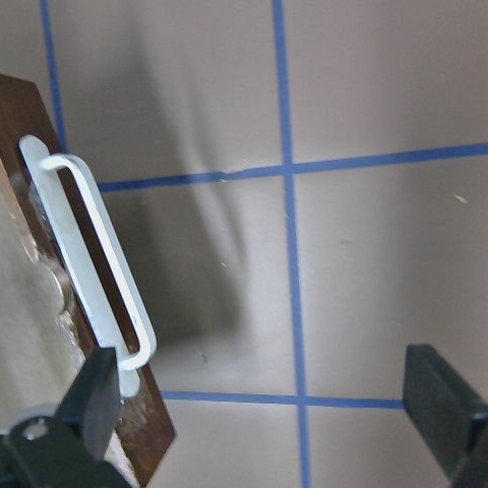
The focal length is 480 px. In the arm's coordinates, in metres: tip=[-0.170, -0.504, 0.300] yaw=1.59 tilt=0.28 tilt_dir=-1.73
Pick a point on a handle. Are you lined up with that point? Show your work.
Handle: pixel (119, 260)
Spot straight below the gripper: (334, 233)
Error right in the image ≈ -0.136 m
Error up in the image ≈ 0.000 m
Image right, in the arm's axes = (cos(yaw), sin(yaw)) = (cos(1.59), sin(1.59)) = (-0.019, 1.000)
Image up, in the arm's axes = (-sin(yaw), cos(yaw)) = (-1.000, -0.019)
Move = error right * image right + error up * image up = -0.136 * (-0.019, 1.000) + 0.000 * (-1.000, -0.019) = (0.003, -0.136) m
New position = tip + move = (-0.170, -0.504) + (0.003, -0.136) = (-0.167, -0.640) m
Length of the move = sqrt(0.003^2 + (-0.136)^2) = 0.136 m
Lined up (within 0.02 m)? 0.136 >= 0.02, so no
